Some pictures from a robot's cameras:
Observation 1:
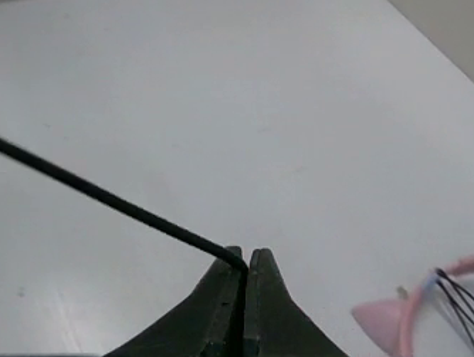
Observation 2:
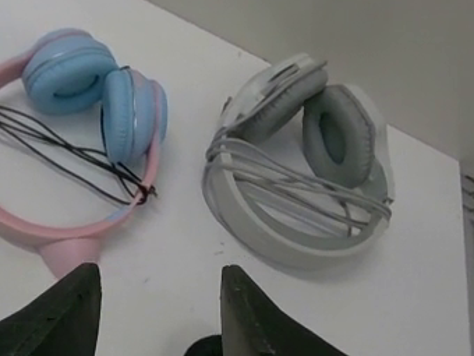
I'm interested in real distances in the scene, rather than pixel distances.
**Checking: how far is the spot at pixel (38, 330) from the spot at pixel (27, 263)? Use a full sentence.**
A string stretched from the spot at pixel (38, 330) to the spot at pixel (27, 263) would measure 36.6 centimetres.

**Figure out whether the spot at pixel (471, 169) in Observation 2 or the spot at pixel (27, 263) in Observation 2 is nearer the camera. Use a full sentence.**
In the depth comparison of the spot at pixel (27, 263) in Observation 2 and the spot at pixel (471, 169) in Observation 2, the closer one is the spot at pixel (27, 263) in Observation 2.

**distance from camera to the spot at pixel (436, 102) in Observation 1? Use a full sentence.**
The estimated depth of the spot at pixel (436, 102) in Observation 1 from the camera is 70.0 centimetres.

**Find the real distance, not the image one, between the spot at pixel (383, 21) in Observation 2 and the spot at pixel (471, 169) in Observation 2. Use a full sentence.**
distance from the spot at pixel (383, 21) in Observation 2 to the spot at pixel (471, 169) in Observation 2 is roughly 26.6 centimetres

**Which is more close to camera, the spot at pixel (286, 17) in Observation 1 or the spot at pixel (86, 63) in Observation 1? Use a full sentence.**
The nearer to the camera, of the spot at pixel (286, 17) in Observation 1 and the spot at pixel (86, 63) in Observation 1, is the spot at pixel (86, 63) in Observation 1.

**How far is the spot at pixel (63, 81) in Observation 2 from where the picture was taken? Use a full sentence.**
The distance between the lens and the spot at pixel (63, 81) in Observation 2 is 47.2 centimetres.

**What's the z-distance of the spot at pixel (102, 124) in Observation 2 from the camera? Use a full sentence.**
The photo places the spot at pixel (102, 124) in Observation 2 at a depth of 51.2 centimetres.

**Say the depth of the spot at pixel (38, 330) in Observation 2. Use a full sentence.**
Seen from the camera, the spot at pixel (38, 330) in Observation 2 lies at a depth of 9.1 centimetres.

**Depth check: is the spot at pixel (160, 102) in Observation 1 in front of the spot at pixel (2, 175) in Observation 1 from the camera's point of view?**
No

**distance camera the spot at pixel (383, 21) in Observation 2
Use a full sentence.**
The camera depth at the spot at pixel (383, 21) in Observation 2 is 64.0 centimetres.

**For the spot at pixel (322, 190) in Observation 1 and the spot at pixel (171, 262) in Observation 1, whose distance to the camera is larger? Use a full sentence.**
Of the spot at pixel (322, 190) in Observation 1 and the spot at pixel (171, 262) in Observation 1, the more distant from the viewpoint is the spot at pixel (322, 190) in Observation 1.

